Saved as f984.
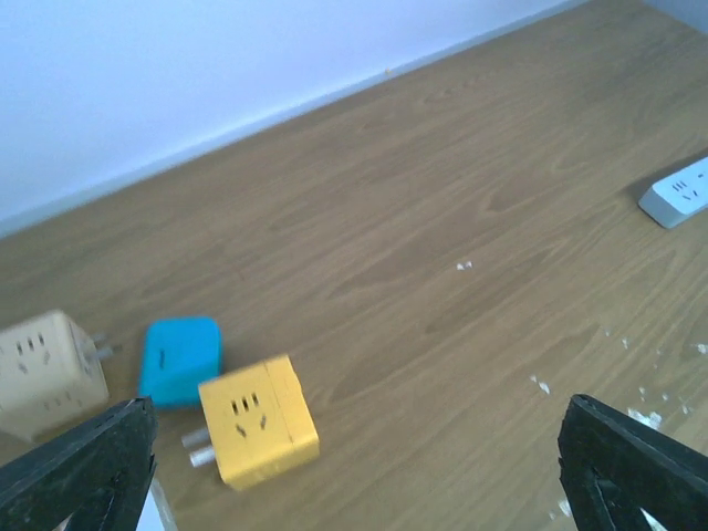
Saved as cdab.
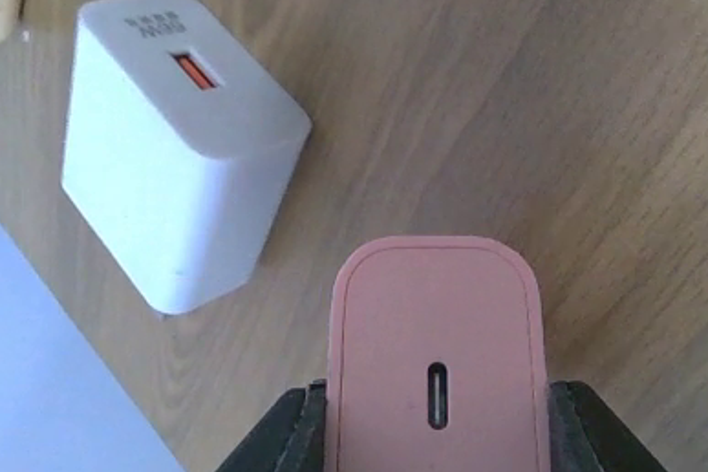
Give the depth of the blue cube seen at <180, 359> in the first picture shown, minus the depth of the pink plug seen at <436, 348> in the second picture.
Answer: 22.6 cm.
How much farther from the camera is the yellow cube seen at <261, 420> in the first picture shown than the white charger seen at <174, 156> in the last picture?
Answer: 12.3 cm.
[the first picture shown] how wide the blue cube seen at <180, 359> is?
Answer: 5.8 cm.
